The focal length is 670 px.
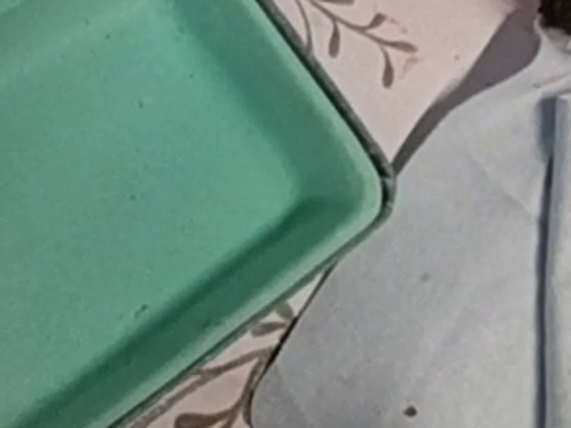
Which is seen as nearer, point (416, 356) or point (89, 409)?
point (89, 409)

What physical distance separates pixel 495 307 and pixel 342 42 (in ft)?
0.207

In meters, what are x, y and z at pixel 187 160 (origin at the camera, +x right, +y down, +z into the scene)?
(-0.017, -0.009, 0.116)

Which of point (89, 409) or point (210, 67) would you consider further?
point (210, 67)

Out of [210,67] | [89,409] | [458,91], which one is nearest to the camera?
[89,409]

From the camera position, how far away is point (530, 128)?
144 millimetres

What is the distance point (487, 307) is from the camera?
0.133 meters

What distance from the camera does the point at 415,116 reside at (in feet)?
0.443

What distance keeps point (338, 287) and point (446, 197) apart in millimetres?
31

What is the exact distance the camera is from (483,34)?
0.474 ft

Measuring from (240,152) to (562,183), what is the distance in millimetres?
76

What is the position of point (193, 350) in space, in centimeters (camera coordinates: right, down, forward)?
(-1.3, 2.0, 9.5)

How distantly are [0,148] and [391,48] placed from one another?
0.262 feet

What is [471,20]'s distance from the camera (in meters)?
0.144

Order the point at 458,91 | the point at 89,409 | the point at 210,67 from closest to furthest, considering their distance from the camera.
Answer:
the point at 89,409, the point at 210,67, the point at 458,91

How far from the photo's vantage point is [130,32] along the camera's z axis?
116 millimetres

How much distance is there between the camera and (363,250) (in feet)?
0.415

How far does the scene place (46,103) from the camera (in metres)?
0.110

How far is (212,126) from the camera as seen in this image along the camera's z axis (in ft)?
0.387

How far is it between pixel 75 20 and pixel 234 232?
0.155 ft

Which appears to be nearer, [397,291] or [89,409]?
[89,409]

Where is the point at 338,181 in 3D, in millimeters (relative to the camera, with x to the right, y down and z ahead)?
(9, -5, 111)

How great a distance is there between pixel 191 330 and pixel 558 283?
84mm
